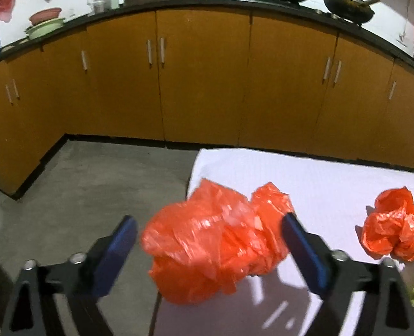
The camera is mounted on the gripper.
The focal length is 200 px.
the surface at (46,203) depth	792 millimetres
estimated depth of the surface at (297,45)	623 millimetres
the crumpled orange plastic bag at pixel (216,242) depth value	102 millimetres
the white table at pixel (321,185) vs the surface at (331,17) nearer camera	The white table at pixel (321,185)
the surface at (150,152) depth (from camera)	1101 millimetres
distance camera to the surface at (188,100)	871 millimetres
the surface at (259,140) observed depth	969 millimetres
